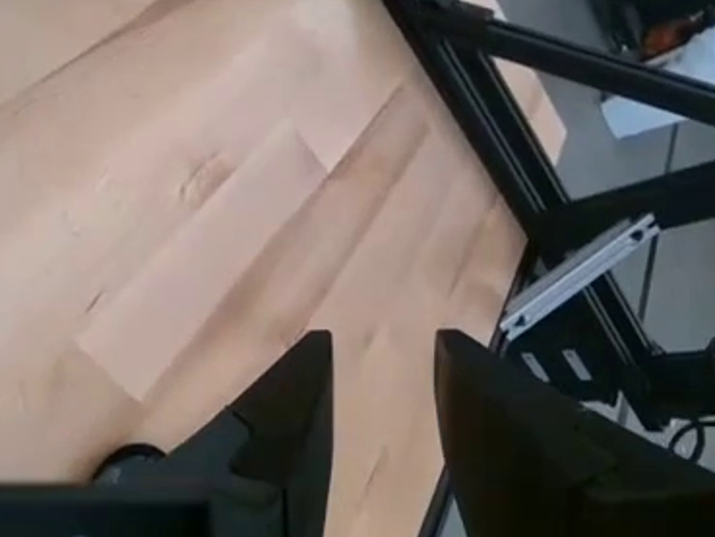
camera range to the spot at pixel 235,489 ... 0.057 m
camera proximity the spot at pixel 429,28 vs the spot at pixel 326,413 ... the spot at pixel 326,413
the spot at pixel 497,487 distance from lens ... 0.077 m
